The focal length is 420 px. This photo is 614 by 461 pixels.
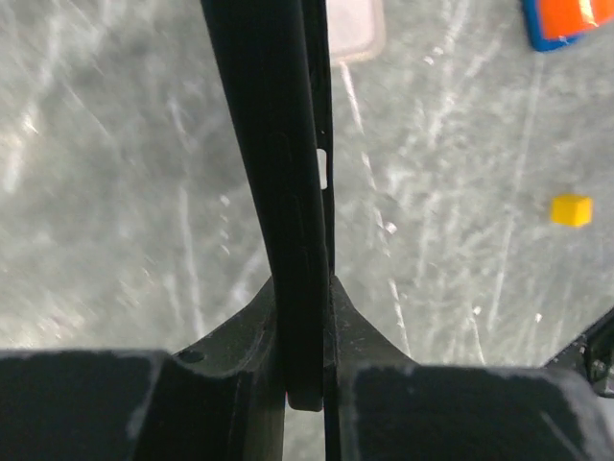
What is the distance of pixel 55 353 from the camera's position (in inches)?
1.42

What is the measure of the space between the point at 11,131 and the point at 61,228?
4.9 cm

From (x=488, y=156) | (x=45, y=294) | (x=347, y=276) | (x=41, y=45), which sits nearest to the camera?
(x=41, y=45)

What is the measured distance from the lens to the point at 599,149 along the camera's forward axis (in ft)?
1.353

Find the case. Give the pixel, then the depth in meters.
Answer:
[291,173], 0.066 meters

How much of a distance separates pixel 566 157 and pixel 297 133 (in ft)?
1.369

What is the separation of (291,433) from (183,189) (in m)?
0.199

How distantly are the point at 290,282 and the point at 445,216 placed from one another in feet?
0.902

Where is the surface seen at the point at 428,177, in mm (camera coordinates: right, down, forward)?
(93, -41, 312)

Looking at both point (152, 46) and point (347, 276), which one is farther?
point (347, 276)

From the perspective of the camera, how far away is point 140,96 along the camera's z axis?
8.32 inches

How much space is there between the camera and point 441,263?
34.1 centimetres

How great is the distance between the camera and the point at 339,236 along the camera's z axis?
0.942 ft

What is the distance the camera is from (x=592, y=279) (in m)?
0.468

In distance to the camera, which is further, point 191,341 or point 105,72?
point 191,341

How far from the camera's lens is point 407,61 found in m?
0.279

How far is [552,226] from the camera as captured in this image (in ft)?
1.327

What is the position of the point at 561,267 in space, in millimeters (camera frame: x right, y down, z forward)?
(275, 40, 431)
